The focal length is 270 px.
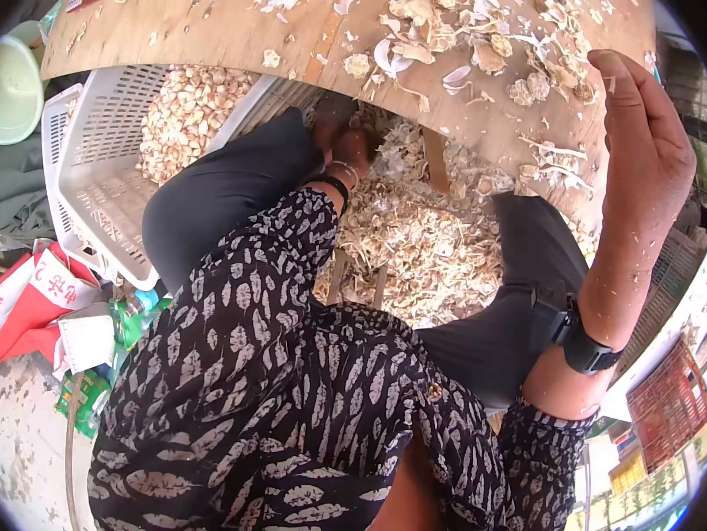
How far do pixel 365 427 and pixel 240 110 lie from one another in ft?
1.135

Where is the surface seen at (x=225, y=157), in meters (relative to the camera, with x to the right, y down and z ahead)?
(-0.161, -0.137, 0.296)

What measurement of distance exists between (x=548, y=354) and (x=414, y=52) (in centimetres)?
27.6

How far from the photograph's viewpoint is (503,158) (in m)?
0.183

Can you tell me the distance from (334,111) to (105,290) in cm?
99.9

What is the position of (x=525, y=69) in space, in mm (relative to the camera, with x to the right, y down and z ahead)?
(137, -155, 139)

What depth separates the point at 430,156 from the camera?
1.134 feet

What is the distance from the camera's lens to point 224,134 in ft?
0.922

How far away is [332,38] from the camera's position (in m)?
0.150

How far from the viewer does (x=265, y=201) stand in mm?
292

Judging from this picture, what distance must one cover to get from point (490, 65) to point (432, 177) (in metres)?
0.221

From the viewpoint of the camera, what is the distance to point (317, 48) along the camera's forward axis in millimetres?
155

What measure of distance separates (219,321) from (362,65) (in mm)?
196

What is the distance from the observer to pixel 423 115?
0.580 ft

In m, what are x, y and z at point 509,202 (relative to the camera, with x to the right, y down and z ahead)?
(0.262, -0.107, 0.395)

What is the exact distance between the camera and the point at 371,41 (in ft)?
0.488

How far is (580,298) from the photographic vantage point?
0.160 meters
